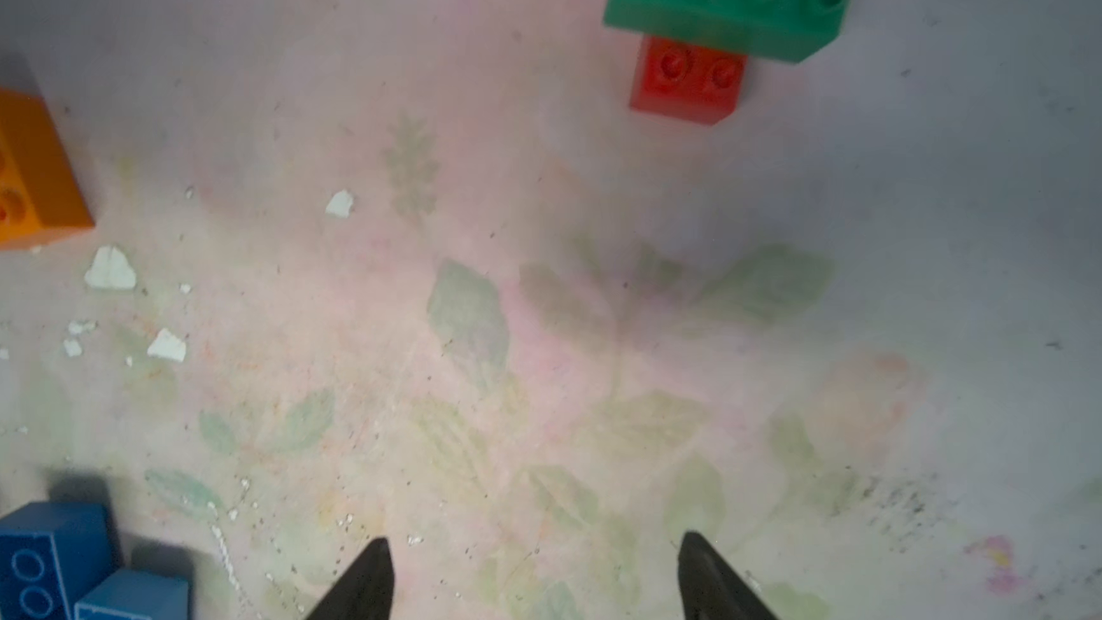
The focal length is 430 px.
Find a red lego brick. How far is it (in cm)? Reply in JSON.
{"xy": [686, 78], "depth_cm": 13.7}
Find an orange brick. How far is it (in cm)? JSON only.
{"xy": [32, 187], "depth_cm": 15.3}
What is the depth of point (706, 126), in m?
0.158
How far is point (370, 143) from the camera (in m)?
0.164
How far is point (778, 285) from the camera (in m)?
0.167
